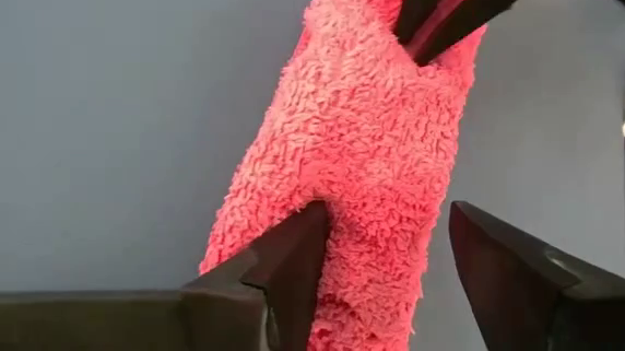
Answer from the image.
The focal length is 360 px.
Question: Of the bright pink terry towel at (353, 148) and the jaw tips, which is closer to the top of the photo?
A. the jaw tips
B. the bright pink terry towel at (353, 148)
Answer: B.

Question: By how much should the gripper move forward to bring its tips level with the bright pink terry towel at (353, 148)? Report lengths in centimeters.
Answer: 0.6cm

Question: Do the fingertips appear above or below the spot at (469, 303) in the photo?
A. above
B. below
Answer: A.

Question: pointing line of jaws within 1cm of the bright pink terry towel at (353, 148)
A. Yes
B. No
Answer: B.

